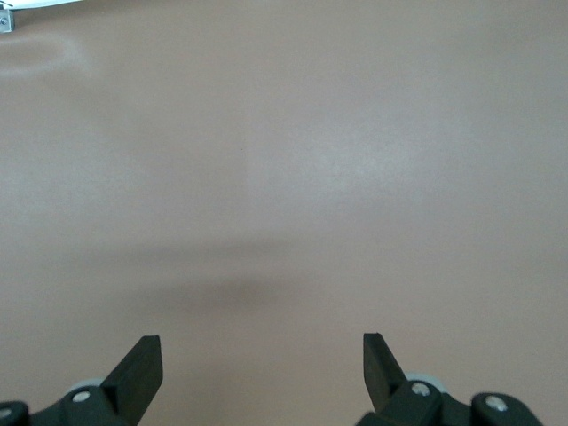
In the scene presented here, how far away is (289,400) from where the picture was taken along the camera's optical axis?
633 millimetres

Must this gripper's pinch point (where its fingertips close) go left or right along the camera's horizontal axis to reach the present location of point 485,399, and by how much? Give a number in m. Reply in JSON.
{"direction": "right", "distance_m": 0.069}

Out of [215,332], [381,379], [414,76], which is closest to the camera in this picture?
[381,379]

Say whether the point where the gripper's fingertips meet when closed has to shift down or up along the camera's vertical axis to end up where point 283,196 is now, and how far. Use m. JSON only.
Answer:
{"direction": "up", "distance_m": 0.091}

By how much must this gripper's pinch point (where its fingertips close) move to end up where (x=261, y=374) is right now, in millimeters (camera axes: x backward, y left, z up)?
(-469, 35, -236)

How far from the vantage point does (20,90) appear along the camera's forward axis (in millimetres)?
626

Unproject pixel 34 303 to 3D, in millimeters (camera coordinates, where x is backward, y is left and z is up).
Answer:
(-646, 479, -169)

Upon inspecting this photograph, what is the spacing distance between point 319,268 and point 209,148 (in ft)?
0.96

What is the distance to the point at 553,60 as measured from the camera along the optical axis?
1.889 ft

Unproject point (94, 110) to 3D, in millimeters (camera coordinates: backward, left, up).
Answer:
(-621, 350, 190)

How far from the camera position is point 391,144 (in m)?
0.60

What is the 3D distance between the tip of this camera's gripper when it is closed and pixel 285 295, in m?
0.47

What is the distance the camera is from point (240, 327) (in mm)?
630

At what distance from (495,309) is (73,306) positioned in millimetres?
775

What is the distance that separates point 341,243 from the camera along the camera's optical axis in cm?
61.3

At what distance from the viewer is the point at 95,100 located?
0.62m

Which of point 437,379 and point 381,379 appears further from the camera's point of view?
point 437,379

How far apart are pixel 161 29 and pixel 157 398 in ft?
2.23

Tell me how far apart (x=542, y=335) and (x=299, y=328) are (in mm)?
432

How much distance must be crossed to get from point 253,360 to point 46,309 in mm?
405

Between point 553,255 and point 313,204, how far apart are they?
1.405 ft

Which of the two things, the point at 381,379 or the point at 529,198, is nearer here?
the point at 381,379

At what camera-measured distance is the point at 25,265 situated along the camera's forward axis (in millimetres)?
643

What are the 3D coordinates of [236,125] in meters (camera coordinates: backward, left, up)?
(-0.610, 0.088, 0.158)

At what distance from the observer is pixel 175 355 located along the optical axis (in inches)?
25.17

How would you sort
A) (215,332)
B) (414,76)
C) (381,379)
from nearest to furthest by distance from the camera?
(381,379) < (414,76) < (215,332)
